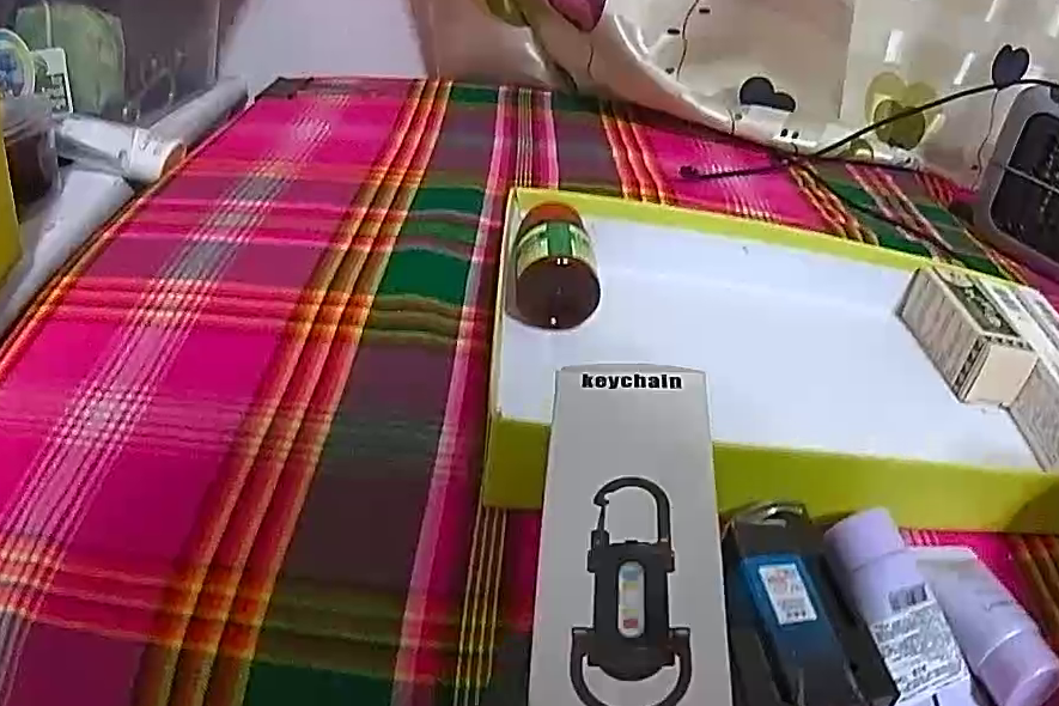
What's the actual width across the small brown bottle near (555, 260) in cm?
about 3.2 cm
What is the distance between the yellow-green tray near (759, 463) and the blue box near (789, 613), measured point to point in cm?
about 5.6 cm
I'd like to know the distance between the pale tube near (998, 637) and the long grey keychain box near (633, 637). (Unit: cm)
about 13.5 cm
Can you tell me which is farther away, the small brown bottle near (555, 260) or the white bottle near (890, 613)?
the small brown bottle
